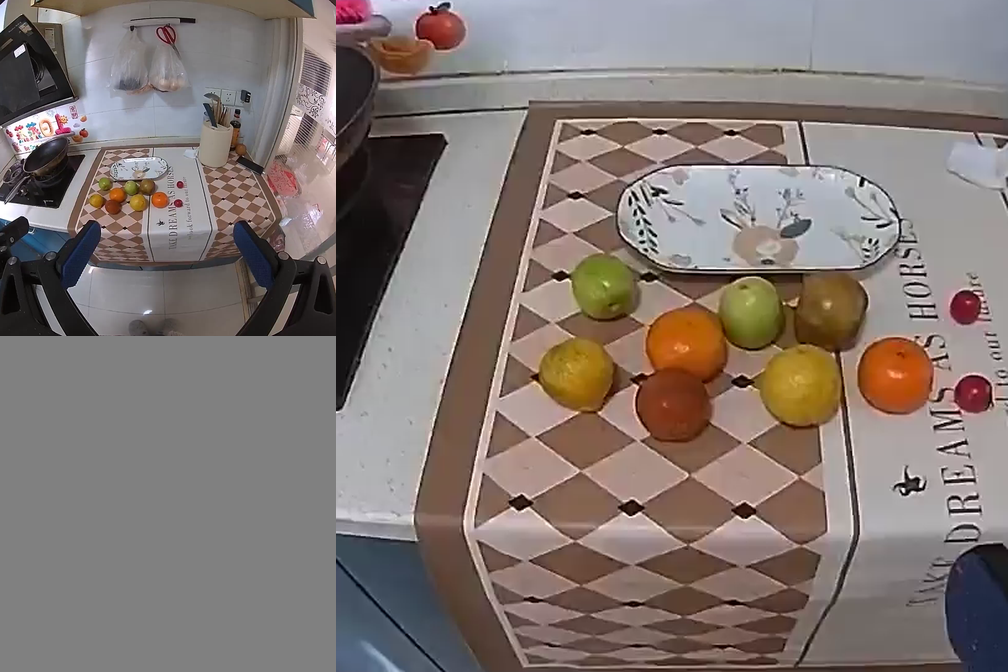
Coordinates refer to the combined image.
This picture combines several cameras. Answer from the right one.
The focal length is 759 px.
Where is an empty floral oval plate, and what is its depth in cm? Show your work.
Position in the image: (757, 218)
Edge pixels: (617, 219), (903, 219)
Apparent size = 903 - 617 = 286 px
Actual size ≈ 28.6 cm
Distance from the camera = focal length · actual size / apparent size = 759 · 28.6 / 286 = 75.9 cm
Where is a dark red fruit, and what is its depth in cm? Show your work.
Position in the image: (671, 405)
Edge pixels: (650, 377), (697, 436)
Apparent size = √((697 - 650)² + (436 - 377)²) = 75 px
Actual size ≈ 5.8 cm
Distance from the camera = focal length · actual size / apparent size = 759 · 5.8 / 75 = 58.7 cm
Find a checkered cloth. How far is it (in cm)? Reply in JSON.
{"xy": [663, 513], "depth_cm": 54.9}
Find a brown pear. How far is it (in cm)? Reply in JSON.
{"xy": [832, 305], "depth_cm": 61.4}
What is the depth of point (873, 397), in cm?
59.2
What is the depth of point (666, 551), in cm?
54.7
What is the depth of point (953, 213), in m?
0.759
